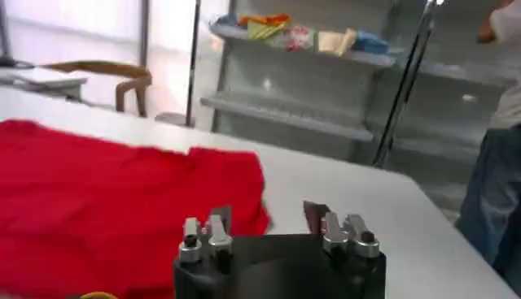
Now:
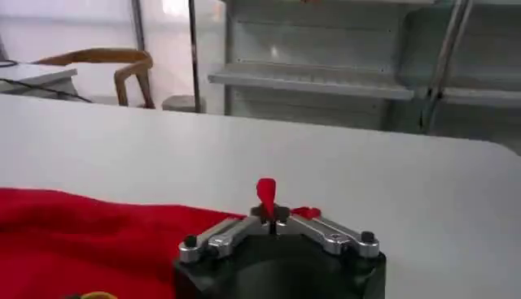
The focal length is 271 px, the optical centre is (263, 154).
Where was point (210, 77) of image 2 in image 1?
[202, 100]
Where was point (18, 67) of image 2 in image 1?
[34, 69]
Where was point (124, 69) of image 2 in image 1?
[126, 83]
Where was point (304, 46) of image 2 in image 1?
[287, 85]
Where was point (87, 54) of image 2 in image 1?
[92, 64]
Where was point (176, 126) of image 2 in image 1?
[171, 135]
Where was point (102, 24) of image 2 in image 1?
[109, 40]
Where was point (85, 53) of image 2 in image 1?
[91, 64]
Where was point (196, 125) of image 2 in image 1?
[186, 138]
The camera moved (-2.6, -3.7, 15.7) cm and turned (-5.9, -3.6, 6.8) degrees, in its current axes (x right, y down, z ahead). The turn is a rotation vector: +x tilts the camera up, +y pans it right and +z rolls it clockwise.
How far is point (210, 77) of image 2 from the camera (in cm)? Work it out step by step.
Match in image 1: (202, 100)
Lens distortion: small
With the camera's turn undone = (202, 100) rotated by (5.9, 3.6, -6.8) degrees = (211, 78)
Parallax in x = 211 - 210 = 1 px, too small to triangulate
Estimated depth ≈ 124.6 cm
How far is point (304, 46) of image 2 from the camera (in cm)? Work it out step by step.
Match in image 1: (287, 85)
Lens distortion: small
With the camera's turn undone = (287, 85) rotated by (5.9, 3.6, -6.8) degrees = (295, 50)
Parallax in x = 295 - 304 = -9 px, too small to triangulate
Estimated depth ≈ 145.3 cm
